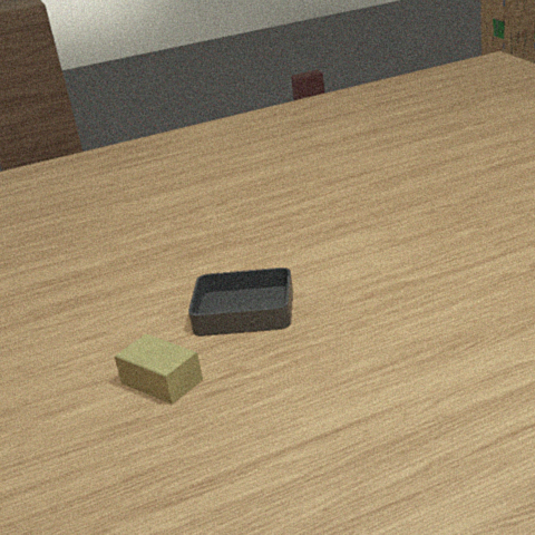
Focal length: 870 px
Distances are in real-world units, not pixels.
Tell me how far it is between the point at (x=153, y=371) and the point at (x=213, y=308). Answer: 15 centimeters
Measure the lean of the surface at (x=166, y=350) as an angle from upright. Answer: 90 deg
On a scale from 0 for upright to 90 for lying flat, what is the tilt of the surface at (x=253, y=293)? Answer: 88 deg
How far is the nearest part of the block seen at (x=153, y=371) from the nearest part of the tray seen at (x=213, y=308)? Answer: 5 centimeters
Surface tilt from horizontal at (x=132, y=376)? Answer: 90 deg
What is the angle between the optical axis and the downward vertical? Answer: 61 deg
